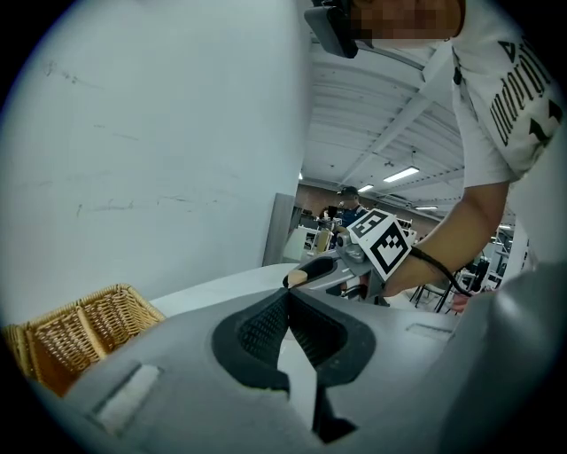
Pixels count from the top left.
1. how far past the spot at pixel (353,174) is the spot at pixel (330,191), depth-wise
0.97 meters
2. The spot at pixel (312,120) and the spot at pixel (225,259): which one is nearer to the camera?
the spot at pixel (225,259)
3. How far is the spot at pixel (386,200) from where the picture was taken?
4.29 meters
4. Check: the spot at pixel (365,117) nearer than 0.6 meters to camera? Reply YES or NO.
NO
